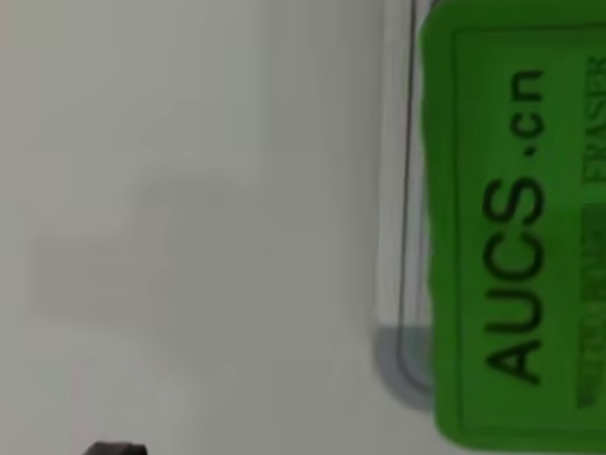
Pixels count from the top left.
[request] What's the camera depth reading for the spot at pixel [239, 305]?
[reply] 10.3 in
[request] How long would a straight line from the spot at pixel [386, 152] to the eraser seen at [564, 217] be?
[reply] 2.0 in
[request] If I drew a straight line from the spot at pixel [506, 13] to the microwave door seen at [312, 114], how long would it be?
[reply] This photo doesn't show any microwave door.
